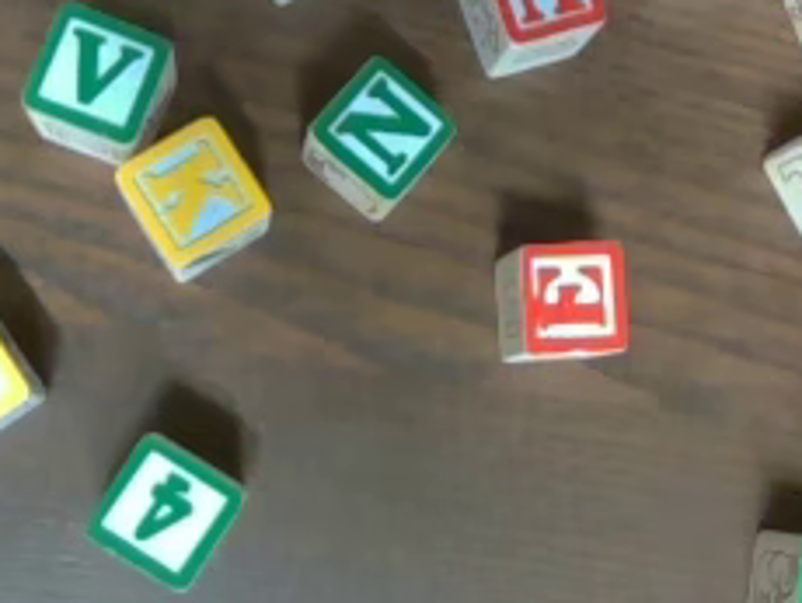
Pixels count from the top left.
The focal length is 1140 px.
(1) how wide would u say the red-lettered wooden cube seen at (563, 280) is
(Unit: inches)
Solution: 1.4
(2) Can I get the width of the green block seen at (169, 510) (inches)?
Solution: 1.2
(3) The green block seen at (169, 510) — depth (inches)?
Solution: 11.2
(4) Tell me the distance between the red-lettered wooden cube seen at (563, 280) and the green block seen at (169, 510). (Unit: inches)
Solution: 4.7
